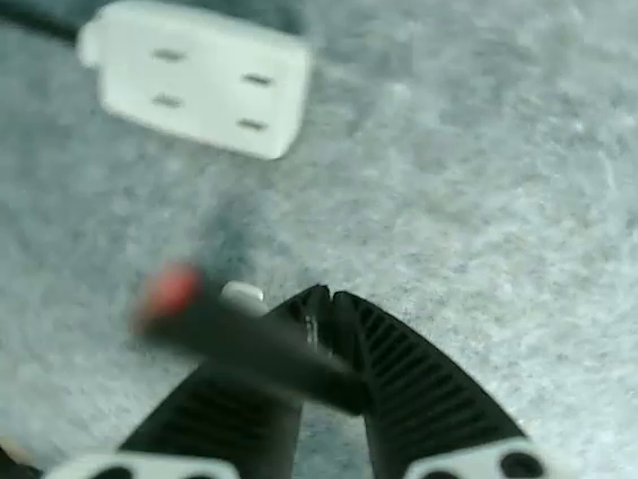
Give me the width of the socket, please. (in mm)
33 millimeters

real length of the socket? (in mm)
59 millimeters

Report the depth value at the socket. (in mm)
125 millimeters

